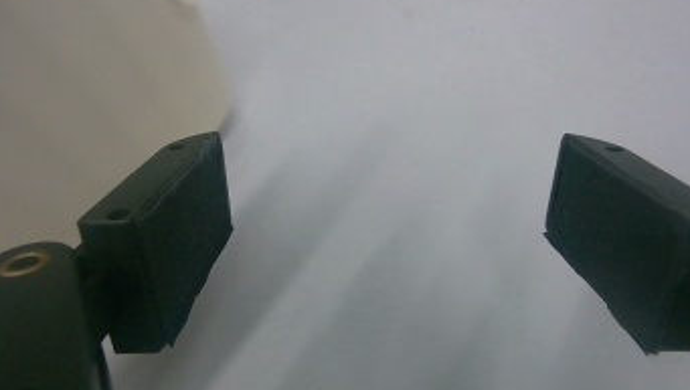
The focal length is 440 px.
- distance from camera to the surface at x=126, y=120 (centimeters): 12.5
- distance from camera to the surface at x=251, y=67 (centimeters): 19.2
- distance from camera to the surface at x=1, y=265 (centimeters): 6.7
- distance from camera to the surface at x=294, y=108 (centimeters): 17.5
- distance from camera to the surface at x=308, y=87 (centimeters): 18.0
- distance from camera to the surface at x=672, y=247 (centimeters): 6.9
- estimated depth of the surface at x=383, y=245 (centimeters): 13.7
